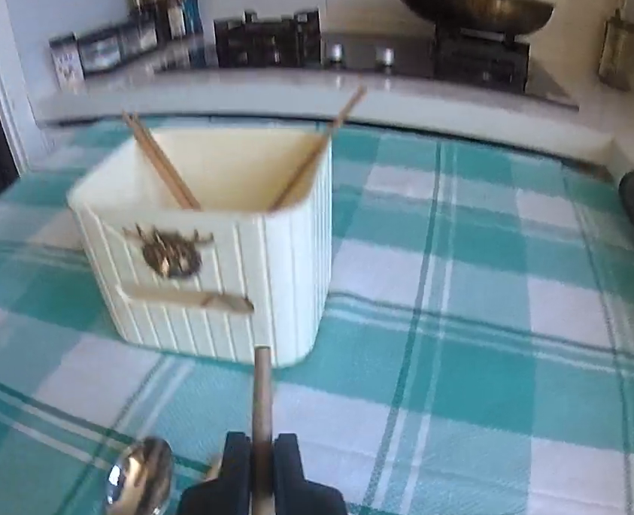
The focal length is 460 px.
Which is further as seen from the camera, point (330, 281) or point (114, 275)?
point (330, 281)

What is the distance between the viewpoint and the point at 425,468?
25.5 centimetres

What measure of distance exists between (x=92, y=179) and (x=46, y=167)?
0.430m

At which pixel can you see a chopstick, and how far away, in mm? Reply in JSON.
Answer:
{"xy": [263, 405], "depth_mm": 129}

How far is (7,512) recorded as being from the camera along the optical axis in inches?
8.31

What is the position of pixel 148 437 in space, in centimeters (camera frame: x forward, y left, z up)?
(24.2, 9.8, -10.4)

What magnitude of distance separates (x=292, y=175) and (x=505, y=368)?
8.39 inches

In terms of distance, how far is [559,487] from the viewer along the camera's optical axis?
9.33 inches

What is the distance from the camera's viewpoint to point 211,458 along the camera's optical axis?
26.0 centimetres

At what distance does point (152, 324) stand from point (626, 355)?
1.260 ft

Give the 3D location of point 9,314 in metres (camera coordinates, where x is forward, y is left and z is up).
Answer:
(0.360, 0.285, -0.046)

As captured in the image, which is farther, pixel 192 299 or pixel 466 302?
pixel 466 302

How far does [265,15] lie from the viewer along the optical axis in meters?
1.134

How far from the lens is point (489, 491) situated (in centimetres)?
24.0

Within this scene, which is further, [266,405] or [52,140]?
[52,140]

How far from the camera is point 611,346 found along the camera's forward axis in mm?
330

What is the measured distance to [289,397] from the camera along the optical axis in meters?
0.297

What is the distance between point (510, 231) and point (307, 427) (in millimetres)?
308
